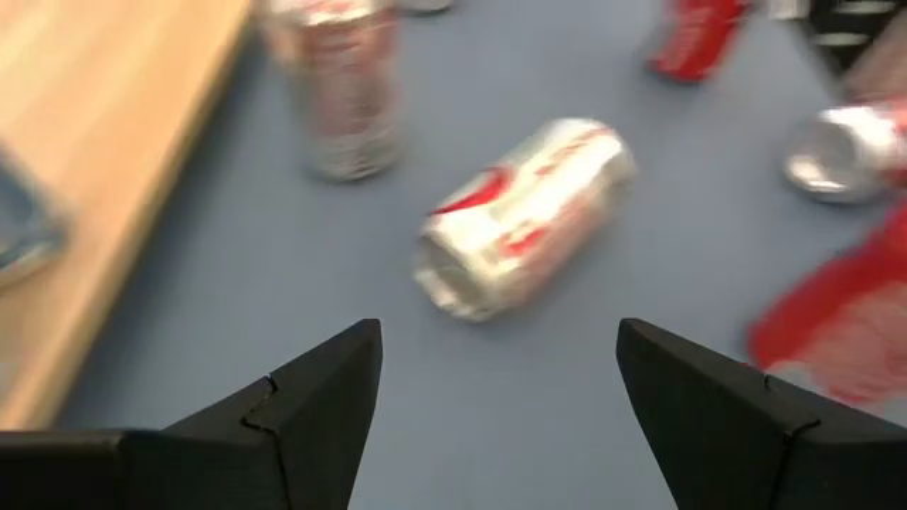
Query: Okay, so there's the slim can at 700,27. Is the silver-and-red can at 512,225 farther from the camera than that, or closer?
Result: closer
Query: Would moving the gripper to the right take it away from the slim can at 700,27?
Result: no
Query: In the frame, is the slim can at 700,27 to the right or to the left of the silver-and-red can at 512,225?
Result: right
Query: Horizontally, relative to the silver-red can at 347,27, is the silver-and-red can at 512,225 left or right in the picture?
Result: right
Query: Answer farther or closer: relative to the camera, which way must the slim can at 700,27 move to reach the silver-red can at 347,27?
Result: closer
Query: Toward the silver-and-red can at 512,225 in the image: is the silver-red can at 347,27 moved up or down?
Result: down
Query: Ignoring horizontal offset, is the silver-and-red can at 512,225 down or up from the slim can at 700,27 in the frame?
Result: down
